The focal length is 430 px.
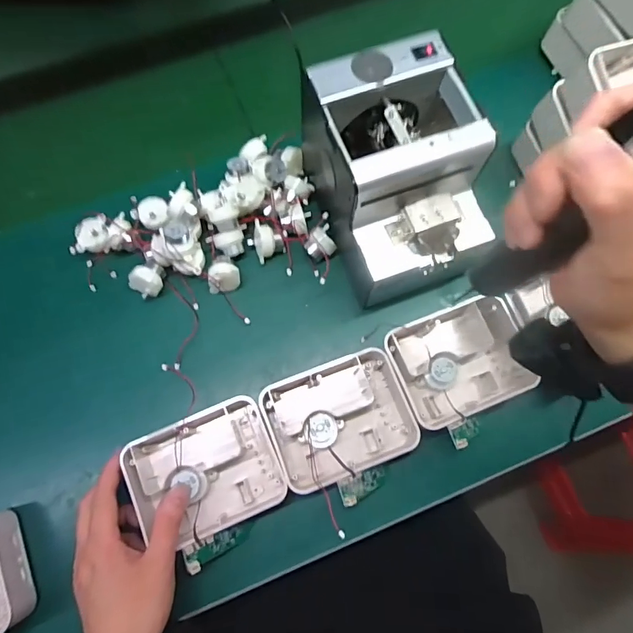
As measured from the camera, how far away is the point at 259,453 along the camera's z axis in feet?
1.35

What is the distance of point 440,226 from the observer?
38.1cm

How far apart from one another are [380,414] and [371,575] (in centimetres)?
19.4

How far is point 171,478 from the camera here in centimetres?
37.0

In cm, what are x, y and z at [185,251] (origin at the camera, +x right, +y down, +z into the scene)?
(-13.1, -6.5, 43.4)

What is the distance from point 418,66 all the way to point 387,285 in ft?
0.61

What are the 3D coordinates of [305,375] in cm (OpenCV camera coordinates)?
(-1.1, 5.6, 40.4)

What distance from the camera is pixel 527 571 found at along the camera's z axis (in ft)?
3.30

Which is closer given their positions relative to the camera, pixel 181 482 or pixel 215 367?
pixel 181 482

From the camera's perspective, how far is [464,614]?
0.44 meters

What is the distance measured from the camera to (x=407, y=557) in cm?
47.7

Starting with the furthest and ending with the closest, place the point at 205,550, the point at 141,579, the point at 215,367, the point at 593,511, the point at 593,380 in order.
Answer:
the point at 593,511, the point at 215,367, the point at 205,550, the point at 141,579, the point at 593,380

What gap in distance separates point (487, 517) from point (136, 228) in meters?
1.06

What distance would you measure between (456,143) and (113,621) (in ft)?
1.46

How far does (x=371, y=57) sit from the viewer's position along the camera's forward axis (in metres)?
0.37

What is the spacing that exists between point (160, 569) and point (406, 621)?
27.8 centimetres

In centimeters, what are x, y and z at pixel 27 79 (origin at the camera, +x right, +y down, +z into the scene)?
(-40.6, -33.3, 61.7)

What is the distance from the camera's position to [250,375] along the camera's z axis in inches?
17.46

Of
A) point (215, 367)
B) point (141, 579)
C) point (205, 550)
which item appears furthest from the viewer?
point (215, 367)

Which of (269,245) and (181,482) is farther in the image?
(269,245)

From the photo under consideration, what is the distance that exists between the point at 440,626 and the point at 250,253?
0.44 m

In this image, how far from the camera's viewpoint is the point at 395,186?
35.9cm

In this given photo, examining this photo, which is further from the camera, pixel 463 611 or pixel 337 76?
pixel 463 611
